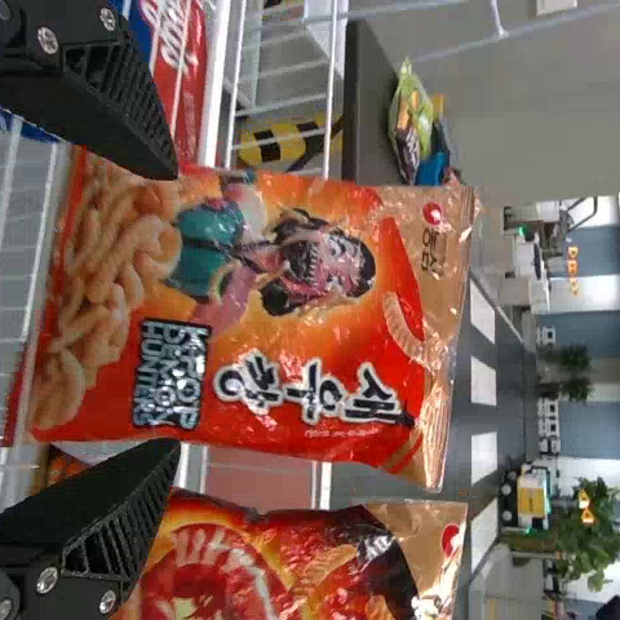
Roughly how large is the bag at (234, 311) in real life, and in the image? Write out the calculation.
True span ≈ 20.9 cm
Endpoints: (47, 289), (455, 338)
Span in the image = √((455 − 47)² + (338 − 289)²) = 411 px
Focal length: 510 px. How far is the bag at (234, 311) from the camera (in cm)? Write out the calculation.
Depth = focal length × true span ÷ span in the image = 510 × 20.9 ÷ 411 = 25.9 cm
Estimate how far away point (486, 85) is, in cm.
161.9
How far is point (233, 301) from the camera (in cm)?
24.5
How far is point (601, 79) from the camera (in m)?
1.477
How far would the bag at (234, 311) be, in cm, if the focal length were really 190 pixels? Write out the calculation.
Depth = focal length × true span ÷ span in the image = 190 × 20.9 ÷ 411 = 9.7 cm
